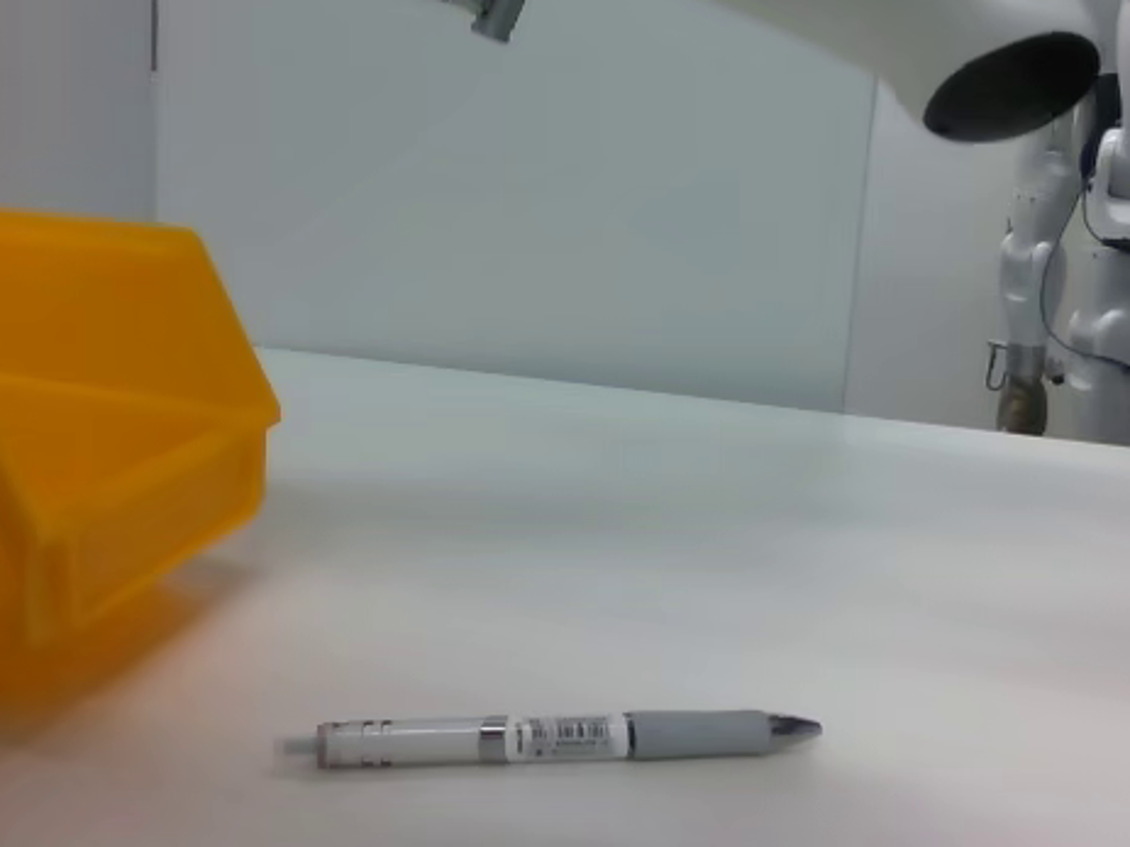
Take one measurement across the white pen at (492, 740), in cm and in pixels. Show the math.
Physical span ~ 14.9 cm
Edges: (281, 746), (821, 731)
Apparent span = sqrt((821 - 281)**2 + (746 - 731)**2) = 540 px
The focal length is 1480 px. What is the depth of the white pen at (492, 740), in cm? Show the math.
Depth = focal length * physical span / apparent span = 1480 * 14.9 / 540 = 40.8 cm
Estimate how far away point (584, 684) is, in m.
0.447
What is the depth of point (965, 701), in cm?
44.6
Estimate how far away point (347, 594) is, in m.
0.508
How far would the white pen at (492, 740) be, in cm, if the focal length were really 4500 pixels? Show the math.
Depth = focal length * physical span / apparent span = 4500 * 14.9 / 540 = 124.2 cm
